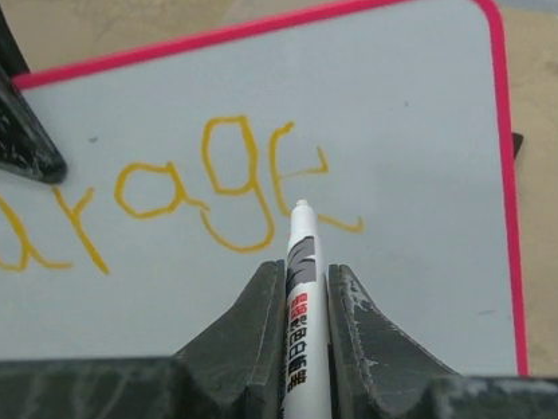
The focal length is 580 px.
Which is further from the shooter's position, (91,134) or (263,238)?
(263,238)

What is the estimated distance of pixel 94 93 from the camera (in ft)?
0.85

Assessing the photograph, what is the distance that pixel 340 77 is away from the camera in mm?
255

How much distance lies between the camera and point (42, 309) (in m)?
0.32

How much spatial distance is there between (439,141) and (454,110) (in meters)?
0.02

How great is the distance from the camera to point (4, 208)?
29.0 centimetres

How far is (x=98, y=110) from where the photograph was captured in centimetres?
26.3

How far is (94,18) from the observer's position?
0.68m

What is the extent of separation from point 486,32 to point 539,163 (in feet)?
0.86

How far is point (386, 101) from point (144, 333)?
18.1 centimetres

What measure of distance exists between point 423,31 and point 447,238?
0.10m

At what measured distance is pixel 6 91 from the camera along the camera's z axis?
249 mm

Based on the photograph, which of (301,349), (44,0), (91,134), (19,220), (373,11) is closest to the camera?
(301,349)

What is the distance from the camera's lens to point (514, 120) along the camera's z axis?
0.49 metres

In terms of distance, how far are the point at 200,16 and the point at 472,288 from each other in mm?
462

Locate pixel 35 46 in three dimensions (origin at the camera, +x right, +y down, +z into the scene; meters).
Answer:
(-0.276, -0.186, 0.669)

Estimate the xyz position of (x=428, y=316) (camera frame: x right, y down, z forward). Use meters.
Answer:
(0.081, 0.058, 0.315)

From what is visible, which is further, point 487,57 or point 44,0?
point 44,0

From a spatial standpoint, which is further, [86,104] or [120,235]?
[120,235]

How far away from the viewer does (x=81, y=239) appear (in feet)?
0.98

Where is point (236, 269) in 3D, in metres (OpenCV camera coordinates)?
(-0.021, 0.031, 0.307)

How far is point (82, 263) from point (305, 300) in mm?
208

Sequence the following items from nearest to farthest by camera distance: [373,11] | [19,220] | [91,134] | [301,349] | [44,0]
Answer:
[301,349] < [373,11] < [91,134] < [19,220] < [44,0]
